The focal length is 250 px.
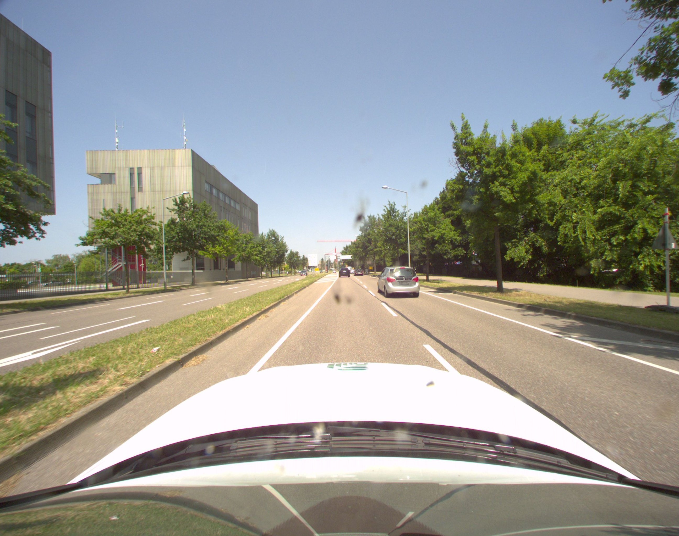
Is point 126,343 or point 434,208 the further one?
point 434,208

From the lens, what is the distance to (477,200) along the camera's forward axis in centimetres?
1195

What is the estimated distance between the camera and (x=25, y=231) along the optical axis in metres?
14.0

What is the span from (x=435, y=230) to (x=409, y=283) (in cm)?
1006

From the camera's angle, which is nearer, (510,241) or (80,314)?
(80,314)

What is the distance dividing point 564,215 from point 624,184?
5.30 metres

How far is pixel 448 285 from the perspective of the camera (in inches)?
697

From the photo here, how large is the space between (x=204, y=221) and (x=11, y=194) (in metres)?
19.2

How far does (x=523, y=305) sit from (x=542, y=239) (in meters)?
11.9

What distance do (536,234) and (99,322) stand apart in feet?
80.3

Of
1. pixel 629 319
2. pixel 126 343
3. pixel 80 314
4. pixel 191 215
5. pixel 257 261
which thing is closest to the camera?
pixel 126 343

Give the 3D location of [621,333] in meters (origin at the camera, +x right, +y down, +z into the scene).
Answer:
(5.98, 1.43, 5.48)

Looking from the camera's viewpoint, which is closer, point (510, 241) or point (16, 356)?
point (16, 356)

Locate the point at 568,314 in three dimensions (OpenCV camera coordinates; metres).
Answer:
(6.36, 1.34, 7.19)

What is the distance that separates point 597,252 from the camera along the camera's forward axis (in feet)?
46.7

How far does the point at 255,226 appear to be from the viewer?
7939 cm

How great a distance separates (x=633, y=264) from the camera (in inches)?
517

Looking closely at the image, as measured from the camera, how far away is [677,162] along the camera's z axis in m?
5.14

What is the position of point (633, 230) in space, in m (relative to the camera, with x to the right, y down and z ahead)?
(14.51, -1.77, 12.75)

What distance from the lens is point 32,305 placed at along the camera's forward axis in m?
15.5

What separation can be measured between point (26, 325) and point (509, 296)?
58.4 ft

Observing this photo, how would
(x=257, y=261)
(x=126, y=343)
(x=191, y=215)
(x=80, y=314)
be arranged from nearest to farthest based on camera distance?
(x=126, y=343), (x=80, y=314), (x=191, y=215), (x=257, y=261)

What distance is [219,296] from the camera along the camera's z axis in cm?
1619
